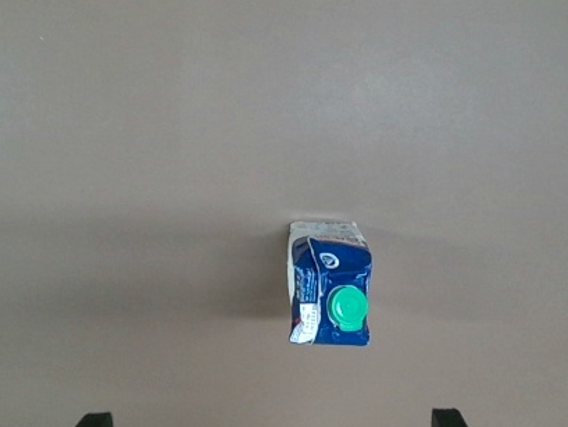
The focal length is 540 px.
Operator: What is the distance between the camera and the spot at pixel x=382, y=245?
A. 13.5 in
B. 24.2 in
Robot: B.
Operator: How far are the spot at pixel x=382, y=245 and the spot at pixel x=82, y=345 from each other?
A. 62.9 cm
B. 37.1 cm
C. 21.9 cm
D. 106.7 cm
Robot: B.
